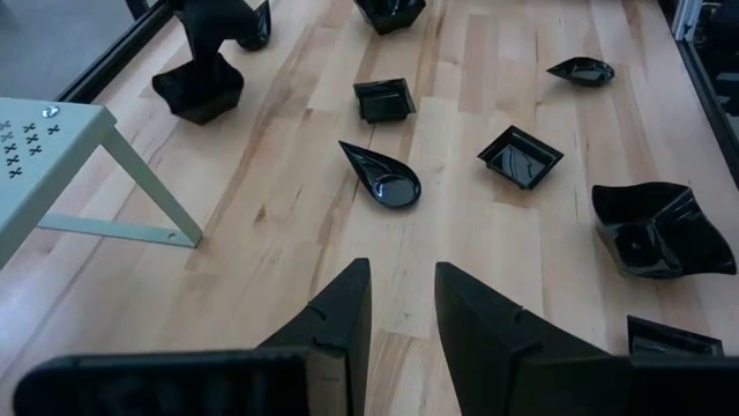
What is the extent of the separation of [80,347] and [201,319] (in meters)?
0.095

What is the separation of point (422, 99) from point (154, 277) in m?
0.336

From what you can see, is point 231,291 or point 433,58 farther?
point 433,58

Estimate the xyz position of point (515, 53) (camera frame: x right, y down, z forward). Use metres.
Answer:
(0.188, -0.208, 0.490)

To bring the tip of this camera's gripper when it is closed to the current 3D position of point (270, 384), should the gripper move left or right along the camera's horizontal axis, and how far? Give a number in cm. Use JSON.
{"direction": "left", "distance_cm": 2.0}

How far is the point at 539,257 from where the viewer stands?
1.060ft

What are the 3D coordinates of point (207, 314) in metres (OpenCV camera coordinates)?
(-0.135, 0.084, 0.304)

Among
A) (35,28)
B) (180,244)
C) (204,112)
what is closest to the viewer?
(180,244)

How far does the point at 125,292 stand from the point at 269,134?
210mm

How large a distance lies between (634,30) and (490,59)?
8.59 inches

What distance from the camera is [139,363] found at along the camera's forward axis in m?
0.035

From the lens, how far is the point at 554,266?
1.042 feet

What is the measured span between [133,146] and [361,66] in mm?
288

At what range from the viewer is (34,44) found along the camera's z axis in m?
1.936

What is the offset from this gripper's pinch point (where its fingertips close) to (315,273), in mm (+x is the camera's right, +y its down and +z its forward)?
(-59, 34, 212)

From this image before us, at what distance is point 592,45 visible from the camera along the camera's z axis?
0.494 m

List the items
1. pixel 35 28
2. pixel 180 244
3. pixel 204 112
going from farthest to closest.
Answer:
pixel 35 28
pixel 204 112
pixel 180 244

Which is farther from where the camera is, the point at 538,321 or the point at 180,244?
the point at 180,244

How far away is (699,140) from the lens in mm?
393

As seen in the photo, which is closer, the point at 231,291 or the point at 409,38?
the point at 231,291

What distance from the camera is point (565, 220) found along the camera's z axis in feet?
1.124

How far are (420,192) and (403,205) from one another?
0.072ft

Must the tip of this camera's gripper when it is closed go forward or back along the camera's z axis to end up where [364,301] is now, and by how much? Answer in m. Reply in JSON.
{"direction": "back", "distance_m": 0.028}

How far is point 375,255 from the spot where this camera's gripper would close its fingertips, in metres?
0.221

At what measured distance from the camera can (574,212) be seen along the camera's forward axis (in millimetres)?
347

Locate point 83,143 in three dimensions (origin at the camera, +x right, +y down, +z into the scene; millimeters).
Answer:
(-164, -39, 210)

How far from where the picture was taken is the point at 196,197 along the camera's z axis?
37.3cm
